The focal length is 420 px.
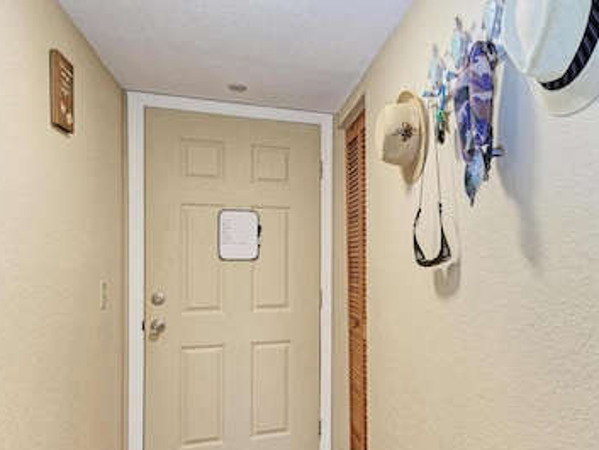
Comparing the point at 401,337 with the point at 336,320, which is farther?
the point at 336,320

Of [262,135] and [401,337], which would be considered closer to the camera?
[401,337]

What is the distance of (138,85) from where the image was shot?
88.2 inches

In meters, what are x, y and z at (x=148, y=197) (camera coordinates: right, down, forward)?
(-0.70, -0.12, 2.31)

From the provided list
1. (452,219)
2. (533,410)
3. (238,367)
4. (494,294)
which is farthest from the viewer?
(238,367)

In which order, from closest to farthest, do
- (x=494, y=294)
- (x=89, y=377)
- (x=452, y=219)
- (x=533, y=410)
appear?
(x=533, y=410) < (x=494, y=294) < (x=452, y=219) < (x=89, y=377)

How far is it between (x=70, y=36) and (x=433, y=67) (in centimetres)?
127

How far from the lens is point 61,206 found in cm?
160

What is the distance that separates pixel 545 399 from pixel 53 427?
4.78 feet

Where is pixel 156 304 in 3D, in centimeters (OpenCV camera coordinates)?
(-67, 41, 228)

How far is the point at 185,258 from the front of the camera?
2314mm

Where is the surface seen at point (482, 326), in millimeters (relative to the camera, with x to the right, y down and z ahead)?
(418, 233, 888)

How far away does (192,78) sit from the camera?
2.10m

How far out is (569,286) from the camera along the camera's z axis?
2.08ft

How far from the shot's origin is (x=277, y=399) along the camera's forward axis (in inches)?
91.6

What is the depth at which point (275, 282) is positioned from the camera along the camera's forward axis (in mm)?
2362

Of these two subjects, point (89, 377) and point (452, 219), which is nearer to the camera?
point (452, 219)

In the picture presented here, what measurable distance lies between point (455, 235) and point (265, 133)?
156cm

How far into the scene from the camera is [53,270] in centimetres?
152

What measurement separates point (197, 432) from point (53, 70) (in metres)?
1.72

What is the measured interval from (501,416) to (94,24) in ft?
5.92

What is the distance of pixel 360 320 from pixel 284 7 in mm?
1406

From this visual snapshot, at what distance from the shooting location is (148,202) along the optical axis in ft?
7.56
